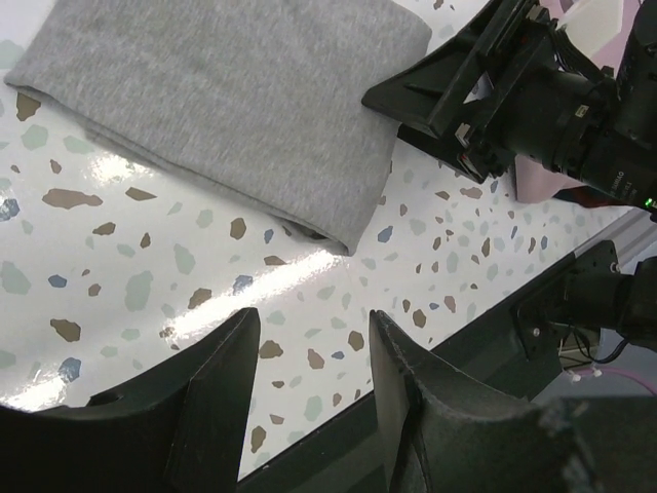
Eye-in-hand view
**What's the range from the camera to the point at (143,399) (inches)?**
2.7 in.

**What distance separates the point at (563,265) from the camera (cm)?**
47.9 cm.

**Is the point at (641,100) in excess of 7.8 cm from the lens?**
Yep.

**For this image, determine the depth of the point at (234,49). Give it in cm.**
28.1 cm.

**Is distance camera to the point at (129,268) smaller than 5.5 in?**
Nope.

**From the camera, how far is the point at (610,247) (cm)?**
50.9 cm.

